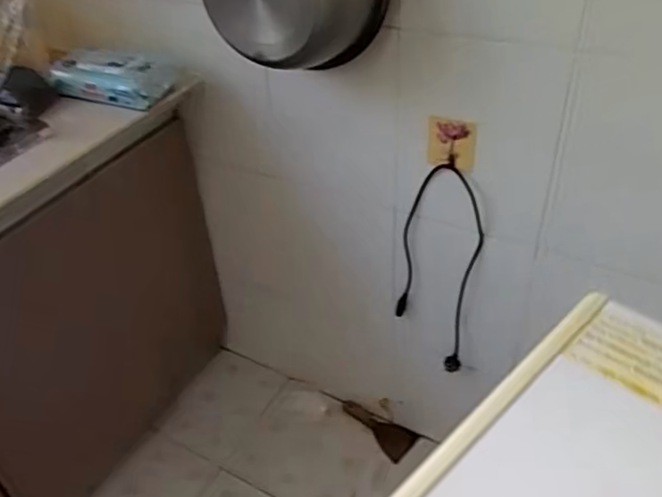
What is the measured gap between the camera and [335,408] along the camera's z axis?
1479 mm

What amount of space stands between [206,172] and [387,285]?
0.445 m

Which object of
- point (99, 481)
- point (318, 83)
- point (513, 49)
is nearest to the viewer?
point (513, 49)

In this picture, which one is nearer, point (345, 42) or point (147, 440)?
point (345, 42)

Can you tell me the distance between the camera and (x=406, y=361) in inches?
50.38

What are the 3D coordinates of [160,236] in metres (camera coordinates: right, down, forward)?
(-0.380, -0.027, 1.383)

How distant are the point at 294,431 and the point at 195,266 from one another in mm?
441

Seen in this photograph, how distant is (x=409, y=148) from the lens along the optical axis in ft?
3.362

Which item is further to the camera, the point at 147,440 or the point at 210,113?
the point at 147,440

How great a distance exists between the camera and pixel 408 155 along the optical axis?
1.034 m

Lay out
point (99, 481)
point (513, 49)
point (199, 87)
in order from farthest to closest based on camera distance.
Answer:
point (99, 481) → point (199, 87) → point (513, 49)

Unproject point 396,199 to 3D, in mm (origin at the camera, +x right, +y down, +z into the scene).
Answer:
(113, -85, 1103)

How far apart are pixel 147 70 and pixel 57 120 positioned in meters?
0.184

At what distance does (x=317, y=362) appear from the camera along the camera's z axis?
144.2cm

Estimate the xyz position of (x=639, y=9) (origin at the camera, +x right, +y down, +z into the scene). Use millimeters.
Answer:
(358, -278, 755)

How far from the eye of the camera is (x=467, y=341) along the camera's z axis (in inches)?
46.03

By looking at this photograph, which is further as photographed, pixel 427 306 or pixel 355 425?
pixel 355 425

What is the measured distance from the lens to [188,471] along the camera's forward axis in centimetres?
137.4

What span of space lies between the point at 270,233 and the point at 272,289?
5.76 inches

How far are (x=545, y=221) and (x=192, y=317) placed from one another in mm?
858

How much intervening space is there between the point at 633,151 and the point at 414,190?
336 mm

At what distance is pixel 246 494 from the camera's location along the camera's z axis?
1.325m

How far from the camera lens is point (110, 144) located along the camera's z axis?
3.498 feet
